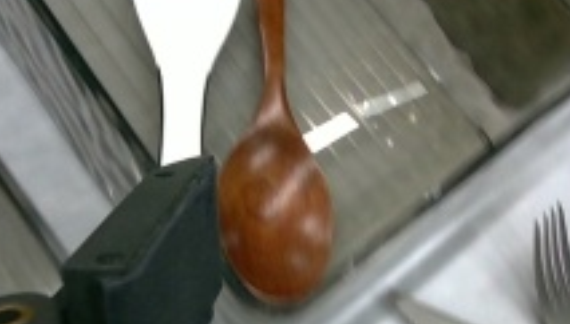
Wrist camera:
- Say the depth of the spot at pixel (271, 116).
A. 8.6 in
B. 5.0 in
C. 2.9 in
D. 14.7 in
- A.
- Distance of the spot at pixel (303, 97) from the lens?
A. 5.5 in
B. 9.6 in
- B.
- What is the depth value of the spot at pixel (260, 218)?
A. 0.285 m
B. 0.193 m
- B.
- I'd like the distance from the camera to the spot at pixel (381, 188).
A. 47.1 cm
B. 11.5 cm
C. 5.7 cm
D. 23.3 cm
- D.
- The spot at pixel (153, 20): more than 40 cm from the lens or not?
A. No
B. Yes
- A.
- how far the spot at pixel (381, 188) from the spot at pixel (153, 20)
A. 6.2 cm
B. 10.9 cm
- B.
